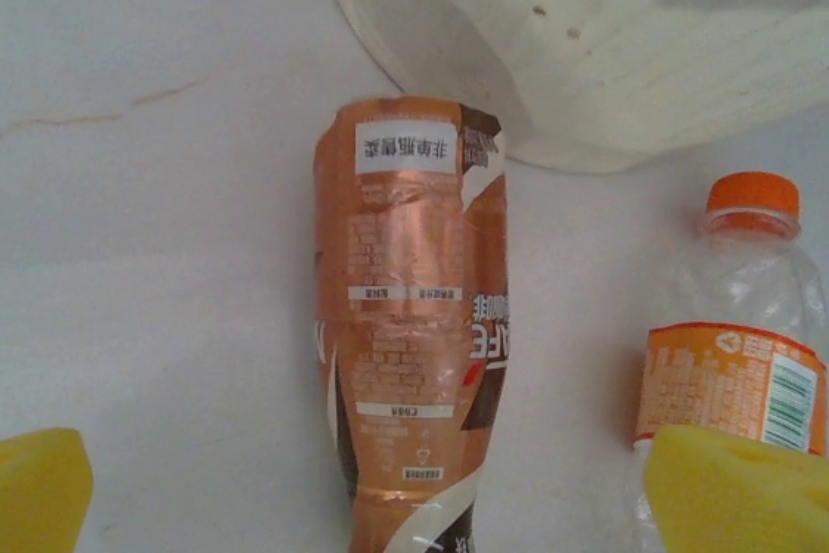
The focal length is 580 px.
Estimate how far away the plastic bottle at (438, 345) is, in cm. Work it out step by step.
Physical span ≈ 5.3 cm
Edges: (317, 347), (506, 345)
Span in the image = sqrt((506 - 317)^2 + (347 - 345)^2) = 189 px
Depth = focal length * physical span / span in the image = 580 * 5.3 / 189 = 16.3 cm
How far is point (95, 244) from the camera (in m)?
0.19
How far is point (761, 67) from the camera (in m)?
0.14
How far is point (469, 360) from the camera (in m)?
0.15
